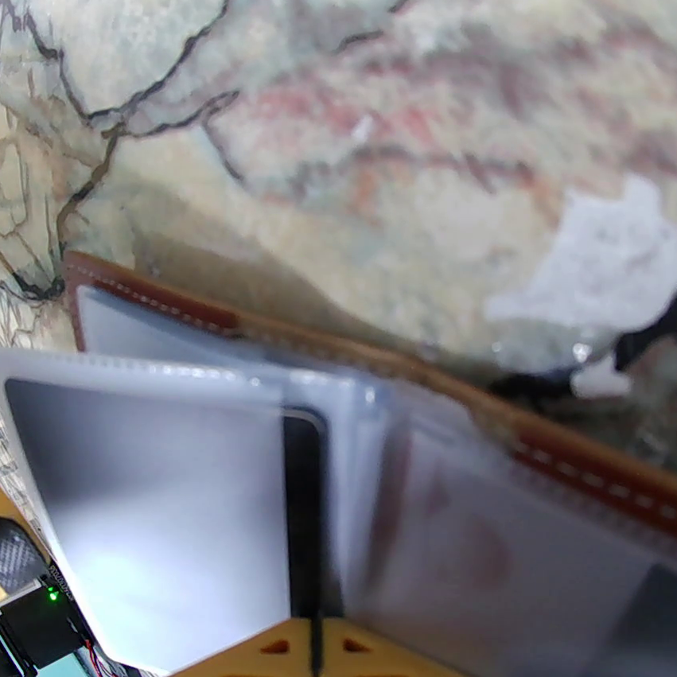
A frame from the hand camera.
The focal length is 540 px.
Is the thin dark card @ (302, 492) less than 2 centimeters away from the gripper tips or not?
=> No
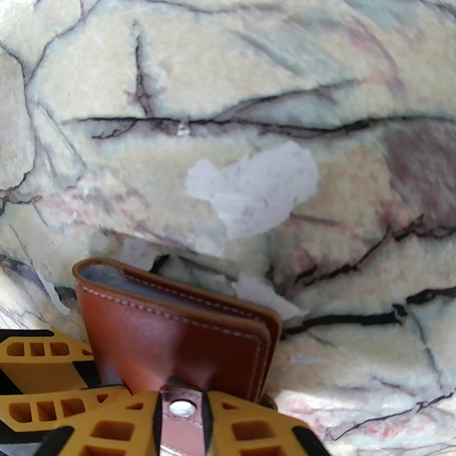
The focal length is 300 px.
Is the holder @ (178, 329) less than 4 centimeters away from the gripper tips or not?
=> Yes
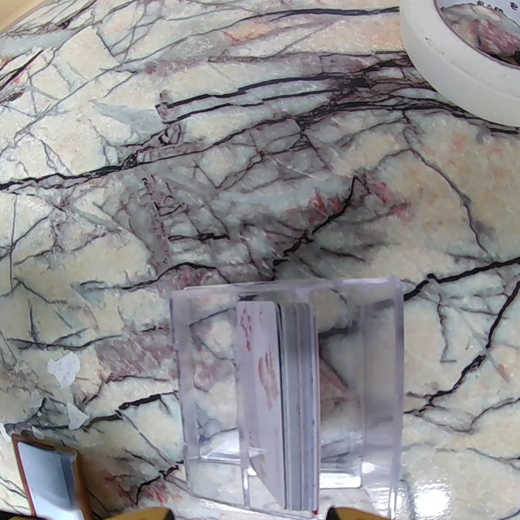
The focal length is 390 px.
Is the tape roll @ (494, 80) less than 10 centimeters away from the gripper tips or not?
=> No
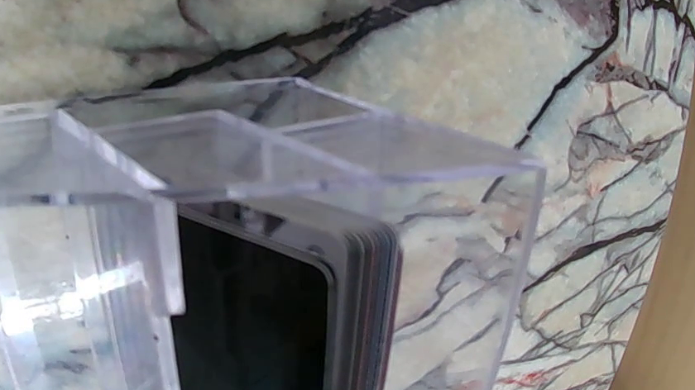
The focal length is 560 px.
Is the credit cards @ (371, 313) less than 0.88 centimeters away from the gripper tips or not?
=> No
